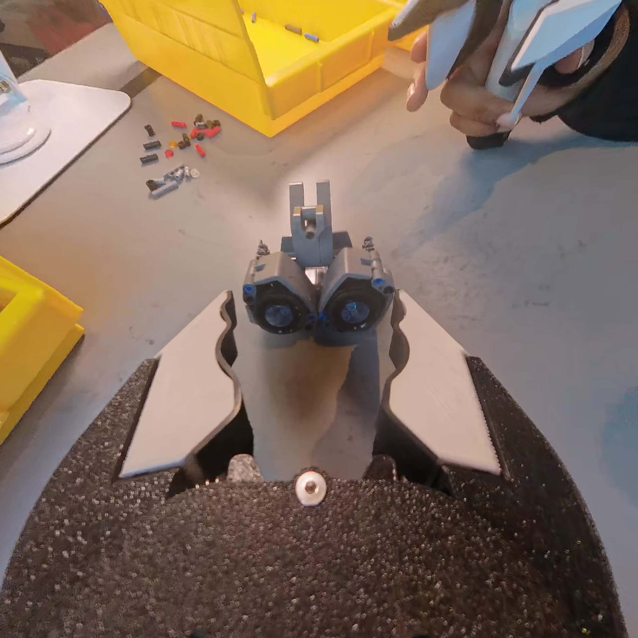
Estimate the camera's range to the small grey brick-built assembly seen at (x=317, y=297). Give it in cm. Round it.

15 centimetres

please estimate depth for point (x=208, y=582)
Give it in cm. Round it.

4 centimetres

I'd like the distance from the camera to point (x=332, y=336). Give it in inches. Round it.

7 inches

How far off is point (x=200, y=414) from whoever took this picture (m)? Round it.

0.07 metres

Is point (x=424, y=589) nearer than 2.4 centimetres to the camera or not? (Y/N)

N

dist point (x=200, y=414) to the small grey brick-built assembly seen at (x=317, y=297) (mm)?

93 millimetres

